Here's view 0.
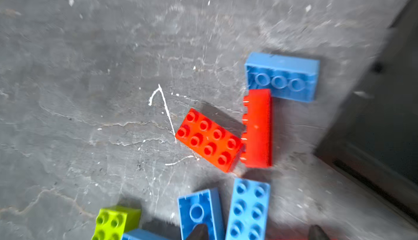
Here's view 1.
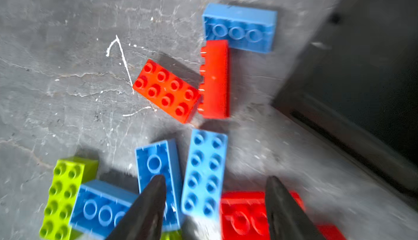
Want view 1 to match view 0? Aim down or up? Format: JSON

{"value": "up"}

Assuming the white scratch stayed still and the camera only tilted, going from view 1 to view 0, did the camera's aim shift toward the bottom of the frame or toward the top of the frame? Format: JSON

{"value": "toward the top of the frame"}

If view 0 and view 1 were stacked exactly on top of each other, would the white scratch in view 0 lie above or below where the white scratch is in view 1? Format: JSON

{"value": "below"}

